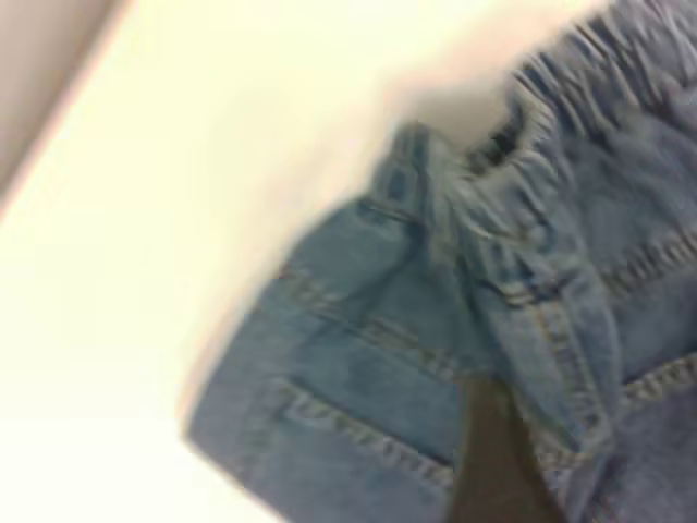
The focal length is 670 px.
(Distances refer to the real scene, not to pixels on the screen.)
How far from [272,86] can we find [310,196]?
6.0 centimetres

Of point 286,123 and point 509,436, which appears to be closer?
point 509,436

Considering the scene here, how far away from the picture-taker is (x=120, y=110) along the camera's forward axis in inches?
14.03

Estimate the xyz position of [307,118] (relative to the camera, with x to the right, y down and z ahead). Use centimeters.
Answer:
(-2.4, -7.5, 33.0)

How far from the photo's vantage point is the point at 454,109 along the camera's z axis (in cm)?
30.7

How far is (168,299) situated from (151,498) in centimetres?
10.2

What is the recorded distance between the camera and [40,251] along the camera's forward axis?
0.36 m

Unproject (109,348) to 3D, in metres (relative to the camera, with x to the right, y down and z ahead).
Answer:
(-0.129, 0.041, 0.353)

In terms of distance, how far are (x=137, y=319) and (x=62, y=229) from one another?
0.217ft

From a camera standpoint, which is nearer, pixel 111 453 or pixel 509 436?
pixel 509 436

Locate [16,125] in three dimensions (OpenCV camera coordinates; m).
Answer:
(-0.187, -0.079, 0.371)

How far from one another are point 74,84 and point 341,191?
16.3 centimetres

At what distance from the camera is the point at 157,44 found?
13.86 inches

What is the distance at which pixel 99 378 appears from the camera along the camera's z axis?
35.3 cm

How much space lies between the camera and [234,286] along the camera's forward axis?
336mm

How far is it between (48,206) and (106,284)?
2.18 inches

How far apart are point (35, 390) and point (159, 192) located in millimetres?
127

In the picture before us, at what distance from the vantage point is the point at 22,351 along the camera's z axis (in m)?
0.36

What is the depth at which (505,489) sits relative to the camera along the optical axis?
88 millimetres

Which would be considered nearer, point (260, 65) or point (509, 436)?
point (509, 436)

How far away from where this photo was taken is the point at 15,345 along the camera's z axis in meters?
0.36
